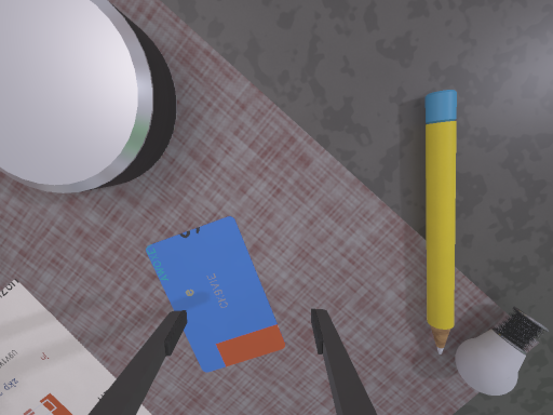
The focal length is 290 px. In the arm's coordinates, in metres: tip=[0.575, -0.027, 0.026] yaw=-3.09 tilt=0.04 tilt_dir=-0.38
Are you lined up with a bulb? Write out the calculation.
Bulb: pixel (497, 355)
Spot straight below the gripper: (261, 261)
Offset right in the image: about 0.121 m
Offset up in the image: about -0.041 m
Image right, in the arm's axes = (cos(yaw), sin(yaw)) = (cos(-3.09), sin(-3.09)) = (-0.999, -0.052)
Image up, in the arm's axes = (-sin(yaw), cos(yaw)) = (0.052, -0.999)
Move = offset right * image right + offset up * image up = 0.121 * (-0.999, -0.052) + (-0.041) * (0.052, -0.999) = (-0.123, 0.035) m
New position = tip + move = (0.575, -0.027) + (-0.123, 0.035) = (0.452, 0.008) m
Distance to move = sqrt((-0.123)^2 + 0.035^2) = 0.128 m
Lined up (within 0.02 m)? 0.128 >= 0.02, so no
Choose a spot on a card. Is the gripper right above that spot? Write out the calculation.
Card: pixel (217, 294)
Spot straight below the gripper: (261, 261)
Offset right in the image: about -0.025 m
Offset up in the image: about -0.020 m
Image right, in the arm's axes = (cos(yaw), sin(yaw)) = (cos(-3.09), sin(-3.09)) = (-0.999, -0.052)
Image up, in the arm's axes = (-sin(yaw), cos(yaw)) = (0.052, -0.999)
Move = offset right * image right + offset up * image up = -0.025 * (-0.999, -0.052) + (-0.020) * (0.052, -0.999) = (0.024, 0.021) m
New position = tip + move = (0.575, -0.027) + (0.024, 0.021) = (0.599, -0.006) m
Distance to move = sqrt(0.024^2 + 0.021^2) = 0.032 m
Lined up (within 0.02 m)? 0.032 >= 0.02, so no
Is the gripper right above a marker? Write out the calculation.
Marker: pixel (441, 212)
Spot straight below the gripper: (261, 261)
Offset right in the image: about 0.091 m
Offset up in the image: about 0.030 m
Image right, in the arm's axes = (cos(yaw), sin(yaw)) = (cos(-3.09), sin(-3.09)) = (-0.999, -0.052)
Image up, in the arm's axes = (-sin(yaw), cos(yaw)) = (0.052, -0.999)
Move = offset right * image right + offset up * image up = 0.091 * (-0.999, -0.052) + 0.030 * (0.052, -0.999) = (-0.089, -0.035) m
New position = tip + move = (0.575, -0.027) + (-0.089, -0.035) = (0.486, -0.062) m
Distance to move = sqrt((-0.089)^2 + (-0.035)^2) = 0.096 m
Lined up (within 0.02 m)? 0.096 >= 0.02, so no
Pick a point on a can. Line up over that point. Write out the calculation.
Can: pixel (80, 95)
Spot straight below the gripper: (261, 261)
Offset right in the image: about -0.067 m
Offset up in the image: about 0.083 m
Image right, in the arm's axes = (cos(yaw), sin(yaw)) = (cos(-3.09), sin(-3.09)) = (-0.999, -0.052)
Image up, in the arm's axes = (-sin(yaw), cos(yaw)) = (0.052, -0.999)
Move = offset right * image right + offset up * image up = -0.067 * (-0.999, -0.052) + 0.083 * (0.052, -0.999) = (0.071, -0.079) m
New position = tip + move = (0.575, -0.027) + (0.071, -0.079) = (0.646, -0.106) m
Distance to move = sqrt(0.071^2 + (-0.079)^2) = 0.106 m
Lined up before the move (within 0.02 m)? 0.106 >= 0.02, so no
